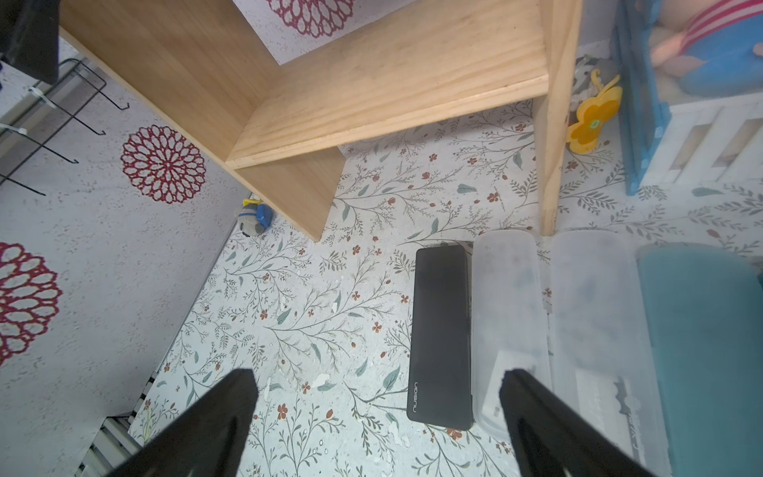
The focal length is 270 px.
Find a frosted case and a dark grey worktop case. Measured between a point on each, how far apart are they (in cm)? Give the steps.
Frosted case: at (510, 305), depth ≈ 31.6 cm
Dark grey worktop case: at (441, 330), depth ≈ 32.4 cm
Gap across the image ≈ 8.5 cm
Depth gap = 32.4 - 31.6 = 0.8 cm
Distance = √(gap across the image² + depth gap²) = √(8.5² + 0.8²) = 8.5 cm
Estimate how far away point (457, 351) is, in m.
0.307
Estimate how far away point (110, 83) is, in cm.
53.4
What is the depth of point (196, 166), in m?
0.700
